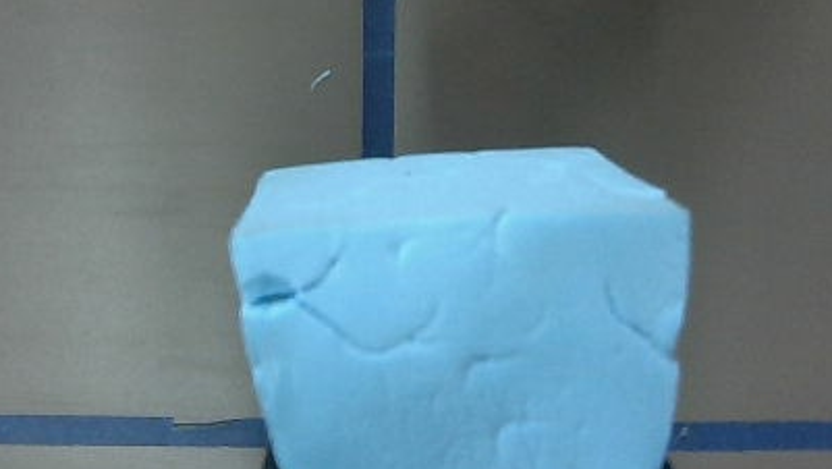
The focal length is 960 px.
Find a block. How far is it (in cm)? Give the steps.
Position in the image: (463, 316)
Opposite edges: (256, 388), (675, 388)
Size in pixels = 675 − 256 = 419 px
Real size ≈ 5.9 cm
Depth = focal length × real size / size in pixels = 960 × 5.9 / 419 = 13.5 cm
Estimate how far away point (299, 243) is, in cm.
12.9
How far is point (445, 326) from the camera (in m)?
0.13
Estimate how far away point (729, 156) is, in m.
0.32
